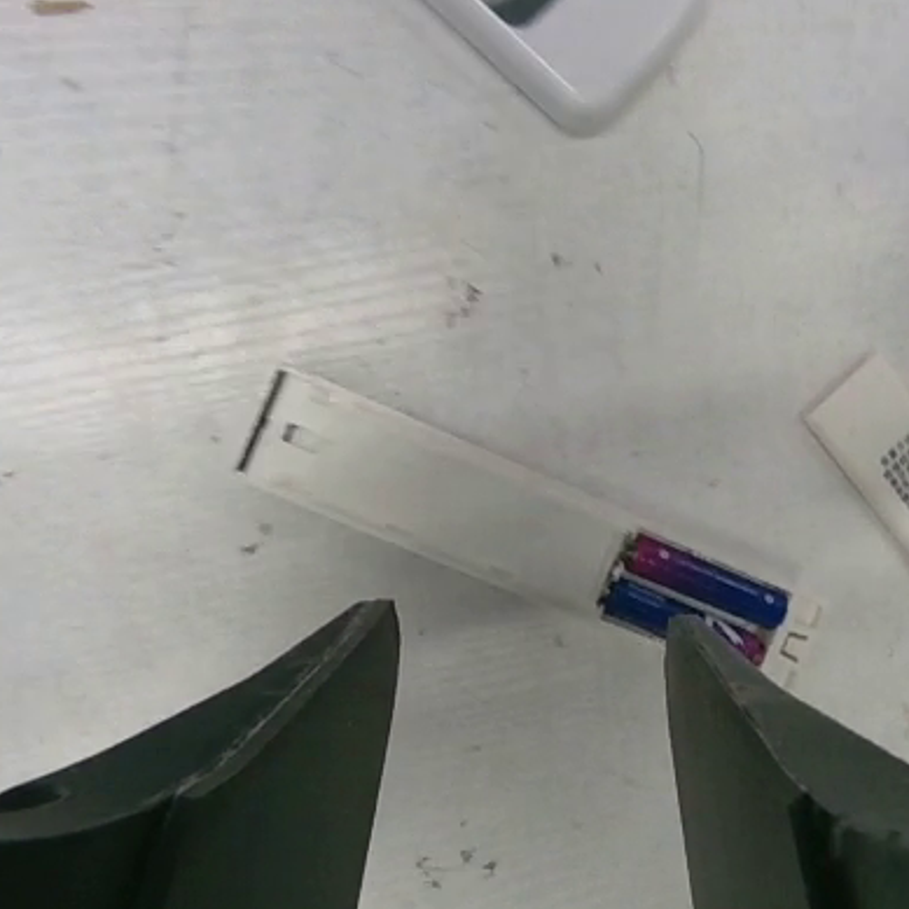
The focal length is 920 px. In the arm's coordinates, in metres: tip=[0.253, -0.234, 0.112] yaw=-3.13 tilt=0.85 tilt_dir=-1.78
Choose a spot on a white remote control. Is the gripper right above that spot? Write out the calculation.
White remote control: at (576, 24)
Going straight down, the gripper lands at: (459, 568)
Offset right in the image ≈ 0.025 m
Offset up in the image ≈ 0.131 m
Image right, in the arm's axes = (cos(yaw), sin(yaw)) = (cos(-3.13), sin(-3.13)) = (-1.000, -0.012)
Image up, in the arm's axes = (-sin(yaw), cos(yaw)) = (0.012, -1.000)
Move = offset right × image right + offset up × image up = 0.025 × (-1.000, -0.012) + 0.131 × (0.012, -1.000) = (-0.023, -0.131) m
New position = tip + move = (0.253, -0.234) + (-0.023, -0.131) = (0.230, -0.365) m
Distance to move = √((-0.023)² + (-0.131)²) = 0.133 m
Lined up (within 0.02 m)? 0.133 ≥ 0.02, so no
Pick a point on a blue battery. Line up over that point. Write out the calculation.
Blue battery: at (627, 601)
Going straight down, the gripper lands at: (459, 568)
Offset right in the image ≈ 0.039 m
Offset up in the image ≈ -0.006 m
Image right, in the arm's axes = (cos(yaw), sin(yaw)) = (cos(-3.13), sin(-3.13)) = (-1.000, -0.012)
Image up, in the arm's axes = (-sin(yaw), cos(yaw)) = (0.012, -1.000)
Move = offset right × image right + offset up × image up = 0.039 × (-1.000, -0.012) + (-0.006) × (0.012, -1.000) = (-0.039, 0.006) m
New position = tip + move = (0.253, -0.234) + (-0.039, 0.006) = (0.214, -0.228) m
Distance to move = √((-0.039)² + 0.006²) = 0.039 m
Lined up to begin with (within 0.02 m)? 0.039 ≥ 0.02, so no
